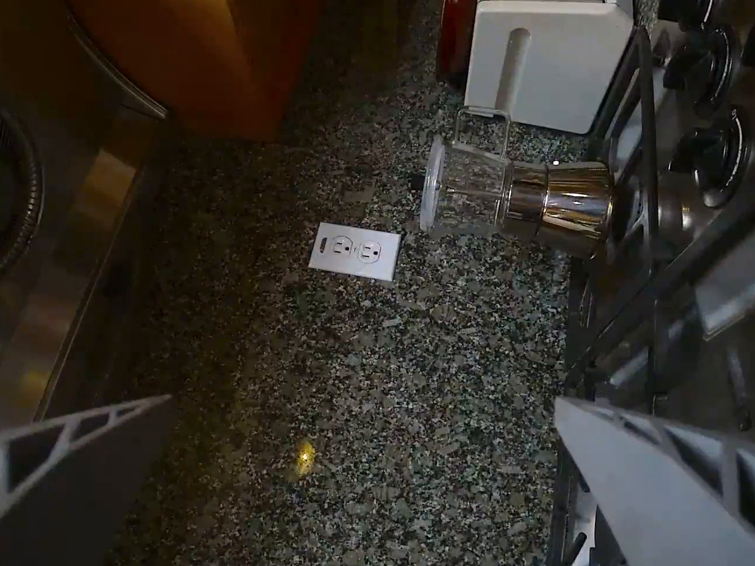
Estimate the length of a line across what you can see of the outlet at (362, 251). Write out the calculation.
True span ≈ 11.3 cm
Edge pixels: (313, 243), (396, 258)
Span in pixels = √((396 - 313)² + (258 - 243)²) = 84 px
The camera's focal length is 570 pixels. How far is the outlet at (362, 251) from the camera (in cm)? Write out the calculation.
Depth = focal length · true span / span in pixels = 570 · 11.3 / 84 = 76.7 cm
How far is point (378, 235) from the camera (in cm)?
76.5
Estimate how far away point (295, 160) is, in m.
0.829
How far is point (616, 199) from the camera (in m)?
0.525
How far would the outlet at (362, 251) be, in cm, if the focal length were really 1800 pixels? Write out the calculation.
Depth = focal length · true span / span in pixels = 1800 · 11.3 / 84 = 242.1 cm
